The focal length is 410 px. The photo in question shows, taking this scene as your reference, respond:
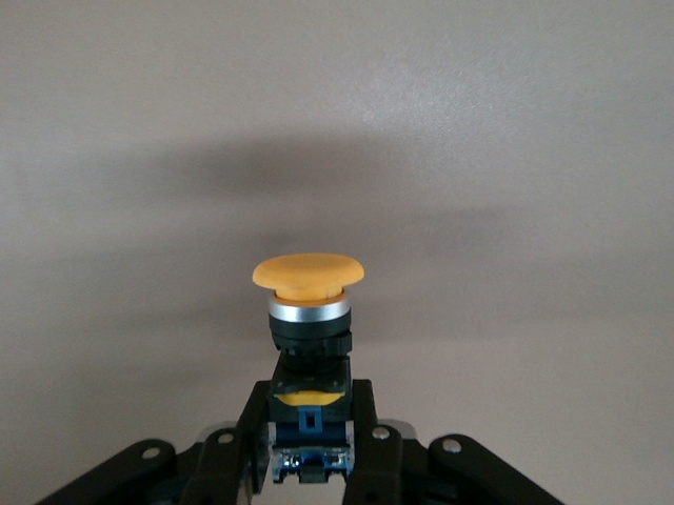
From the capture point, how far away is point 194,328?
9.90 inches

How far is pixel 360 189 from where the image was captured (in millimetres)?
224

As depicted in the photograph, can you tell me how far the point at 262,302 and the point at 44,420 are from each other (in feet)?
0.58

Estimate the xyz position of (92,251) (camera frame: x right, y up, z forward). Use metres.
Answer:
(-0.147, 0.001, 0.241)

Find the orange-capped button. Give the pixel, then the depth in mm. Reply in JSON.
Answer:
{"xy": [309, 305], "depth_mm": 128}

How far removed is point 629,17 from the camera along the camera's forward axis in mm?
197

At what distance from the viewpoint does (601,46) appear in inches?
7.89

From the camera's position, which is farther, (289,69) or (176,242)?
(176,242)

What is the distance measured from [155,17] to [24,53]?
73 millimetres

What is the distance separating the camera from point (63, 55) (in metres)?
0.21

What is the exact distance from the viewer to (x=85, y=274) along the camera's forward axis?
244 mm

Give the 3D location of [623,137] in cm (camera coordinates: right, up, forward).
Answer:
(14.9, 6.1, 21.1)

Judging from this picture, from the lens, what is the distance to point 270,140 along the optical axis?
219 millimetres

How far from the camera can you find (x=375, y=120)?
21.4 cm

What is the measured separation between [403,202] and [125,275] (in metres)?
0.17

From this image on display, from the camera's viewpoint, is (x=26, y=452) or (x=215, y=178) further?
(x=26, y=452)

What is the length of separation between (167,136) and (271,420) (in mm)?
164

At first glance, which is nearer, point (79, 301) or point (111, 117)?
point (111, 117)
